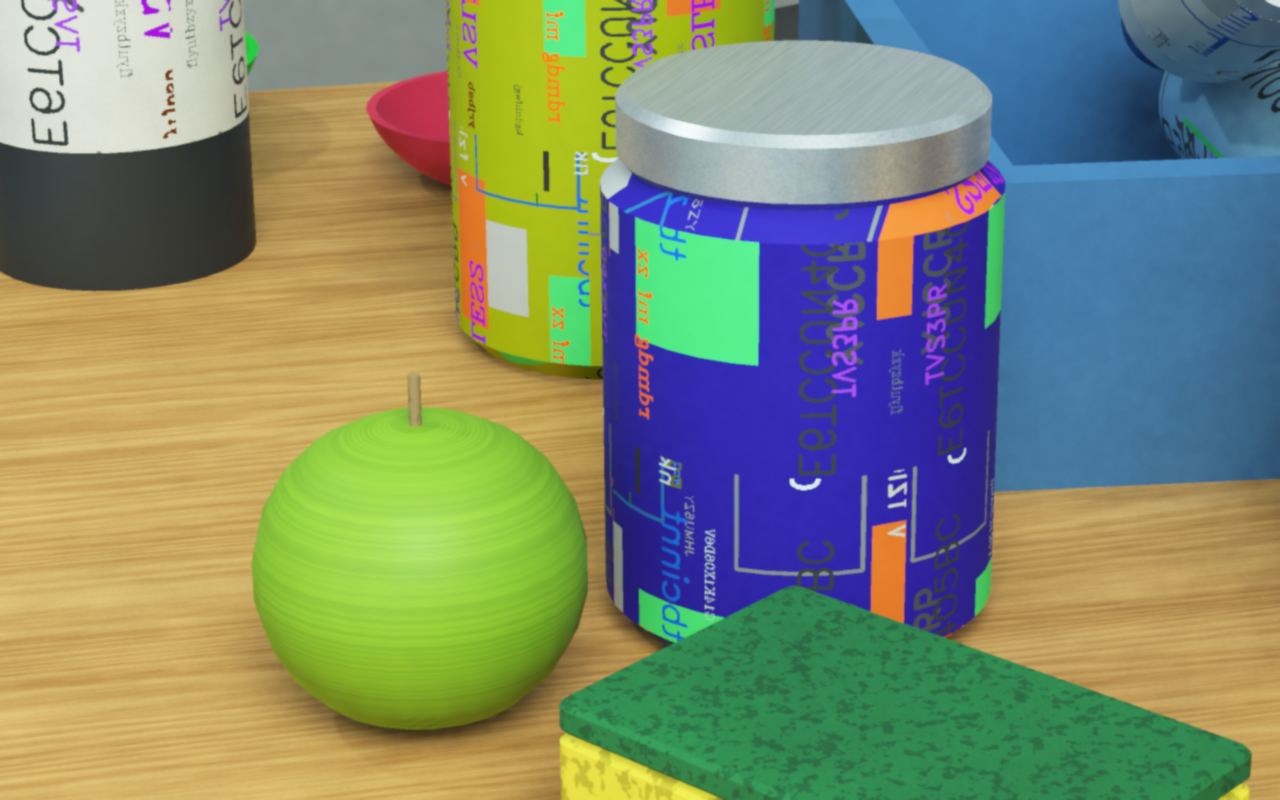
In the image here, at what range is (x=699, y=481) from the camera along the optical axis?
602 mm

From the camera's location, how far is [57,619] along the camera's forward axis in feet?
2.118

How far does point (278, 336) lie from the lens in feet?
2.653

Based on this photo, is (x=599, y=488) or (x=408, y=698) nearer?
(x=408, y=698)

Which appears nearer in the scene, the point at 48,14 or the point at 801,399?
the point at 801,399

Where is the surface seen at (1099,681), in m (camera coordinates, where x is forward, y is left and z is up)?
(0.614, -0.093, -0.057)

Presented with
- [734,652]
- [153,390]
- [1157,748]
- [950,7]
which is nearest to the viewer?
[1157,748]

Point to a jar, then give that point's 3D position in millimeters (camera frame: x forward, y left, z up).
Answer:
(800, 334), at (584, -31, 13)

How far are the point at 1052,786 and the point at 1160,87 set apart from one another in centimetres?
44.1

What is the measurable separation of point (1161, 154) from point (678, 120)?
15.33 inches

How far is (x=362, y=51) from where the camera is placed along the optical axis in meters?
4.359

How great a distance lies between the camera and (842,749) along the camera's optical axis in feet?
1.705

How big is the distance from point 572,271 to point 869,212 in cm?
18.9

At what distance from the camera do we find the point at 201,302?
835mm

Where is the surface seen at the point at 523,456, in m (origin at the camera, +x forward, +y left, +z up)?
(0.584, 0.022, -0.011)

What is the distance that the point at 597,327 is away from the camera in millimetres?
765

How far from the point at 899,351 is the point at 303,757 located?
0.459ft

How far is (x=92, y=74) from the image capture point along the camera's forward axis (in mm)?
822
